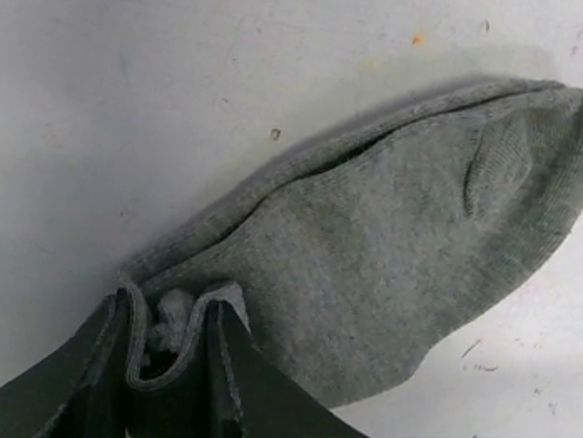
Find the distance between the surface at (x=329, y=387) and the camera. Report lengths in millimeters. 189mm
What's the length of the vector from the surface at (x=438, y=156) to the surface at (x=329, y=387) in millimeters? 71mm
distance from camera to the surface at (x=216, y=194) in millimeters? 157mm
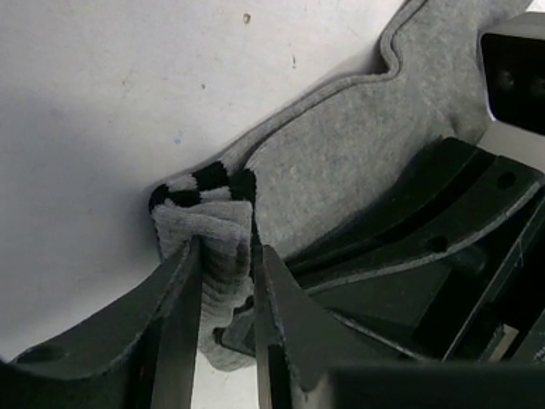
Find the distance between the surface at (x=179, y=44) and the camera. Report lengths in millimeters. 144mm
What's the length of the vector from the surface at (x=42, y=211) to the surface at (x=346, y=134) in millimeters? 109mm
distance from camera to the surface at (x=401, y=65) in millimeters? 203mm
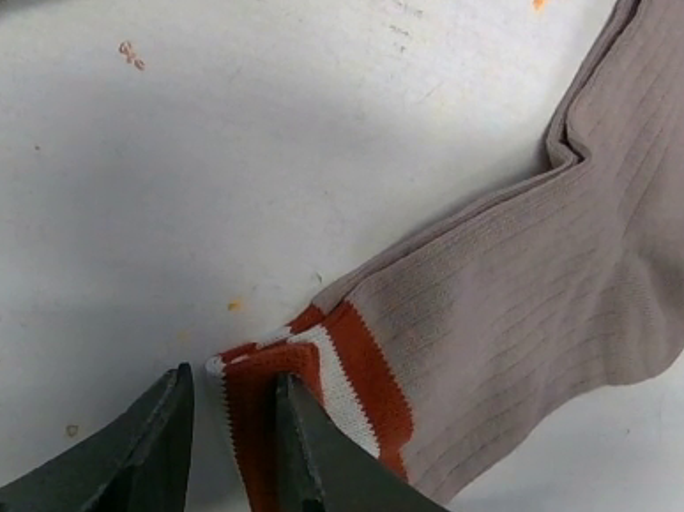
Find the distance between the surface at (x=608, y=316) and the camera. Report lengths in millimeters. 223mm
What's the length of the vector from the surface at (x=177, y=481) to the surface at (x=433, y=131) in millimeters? 101mm
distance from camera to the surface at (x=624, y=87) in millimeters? 207mm
